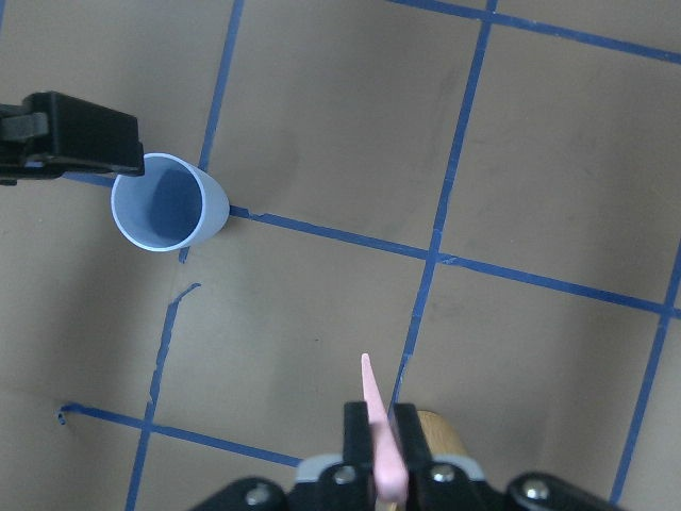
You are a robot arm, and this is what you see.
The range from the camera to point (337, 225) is 49 cm.
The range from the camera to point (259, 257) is 50 cm.
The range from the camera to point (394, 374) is 50 cm.
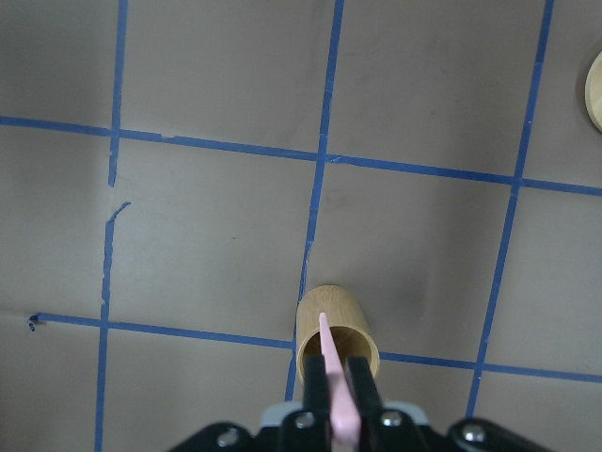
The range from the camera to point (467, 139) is 51 cm.
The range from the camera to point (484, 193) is 52 cm.
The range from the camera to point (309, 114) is 50 cm.
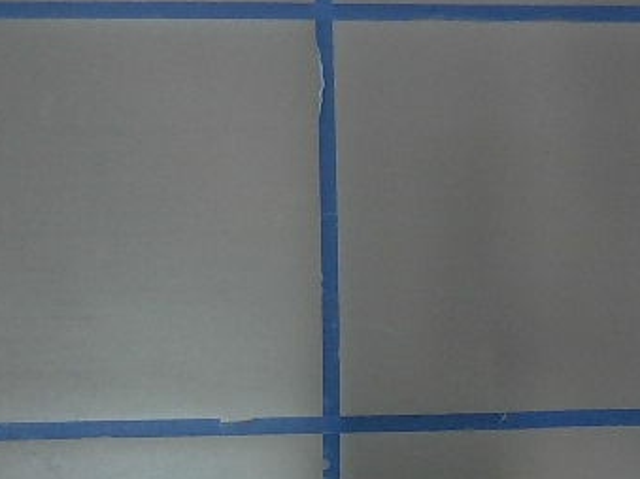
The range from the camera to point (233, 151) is 51 cm.
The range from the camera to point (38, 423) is 49 cm.
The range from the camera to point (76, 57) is 51 cm.
